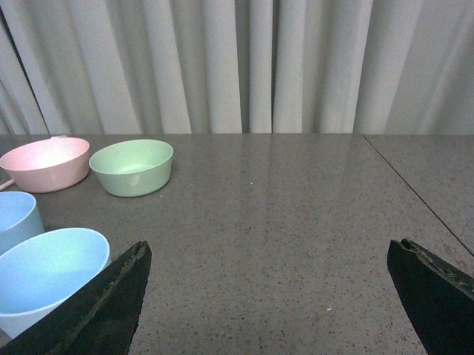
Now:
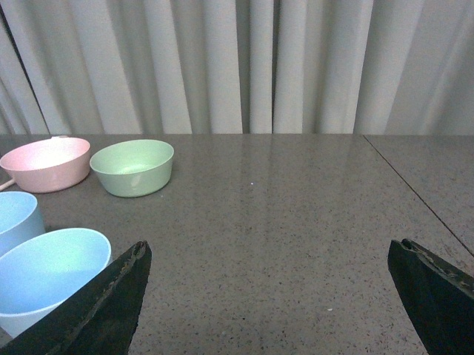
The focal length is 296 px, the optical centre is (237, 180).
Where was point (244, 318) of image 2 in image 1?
[242, 318]
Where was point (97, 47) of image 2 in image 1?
[96, 47]
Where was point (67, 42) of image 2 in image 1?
[66, 42]
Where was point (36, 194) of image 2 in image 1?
[35, 194]
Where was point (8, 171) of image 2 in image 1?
[8, 172]
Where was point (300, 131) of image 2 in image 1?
[299, 130]
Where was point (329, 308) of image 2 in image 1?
[329, 308]
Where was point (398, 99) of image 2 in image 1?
[397, 99]
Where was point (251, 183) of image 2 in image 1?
[250, 183]
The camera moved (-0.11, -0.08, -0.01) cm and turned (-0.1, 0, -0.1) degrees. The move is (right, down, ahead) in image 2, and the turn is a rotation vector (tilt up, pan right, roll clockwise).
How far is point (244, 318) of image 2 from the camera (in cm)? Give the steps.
Match in image 1: (242, 318)
Lens distortion: small
Without the rotation = (242, 318) rotated by (0.1, 0, 0.1) degrees = (242, 317)
Parallax in x = 242 − 244 = -2 px, too small to triangulate
Estimated depth ≈ 24.9 cm
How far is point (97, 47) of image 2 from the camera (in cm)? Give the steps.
Match in image 1: (96, 47)
Lens distortion: small
Without the rotation = (96, 47) rotated by (0.1, 0, 0.1) degrees = (96, 46)
Parallax in x = 96 − 97 = -1 px, too small to triangulate
Estimated depth ≈ 54.4 cm
